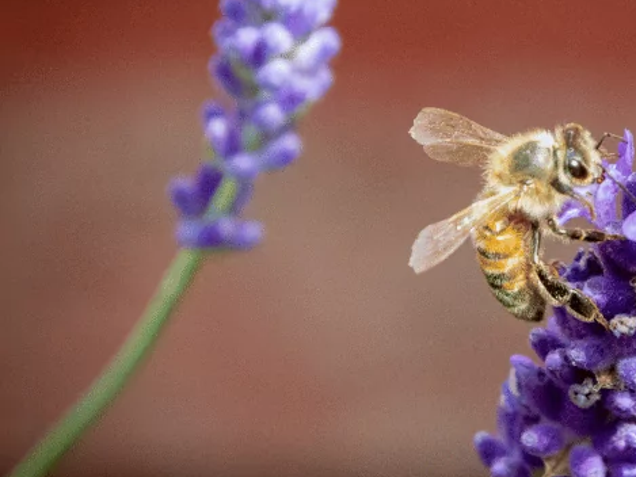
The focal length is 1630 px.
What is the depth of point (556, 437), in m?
0.11
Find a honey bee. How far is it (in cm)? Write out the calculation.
Location: (513, 206)
Edges: (450, 111), (583, 320)
Size in pixels = √((583 - 450)² + (320 - 111)²) = 248 px
Real size ≈ 1.7 cm
Depth = focal length × real size / size in pixels = 1630 × 1.7 / 248 = 11.2 cm
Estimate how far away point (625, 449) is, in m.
0.10
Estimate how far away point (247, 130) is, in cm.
11.3
